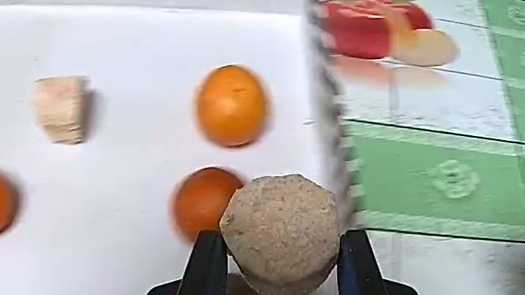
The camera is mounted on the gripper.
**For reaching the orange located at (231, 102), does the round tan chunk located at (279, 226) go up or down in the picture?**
Up.

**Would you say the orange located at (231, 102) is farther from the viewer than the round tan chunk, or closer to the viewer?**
Farther.

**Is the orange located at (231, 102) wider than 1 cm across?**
Yes.

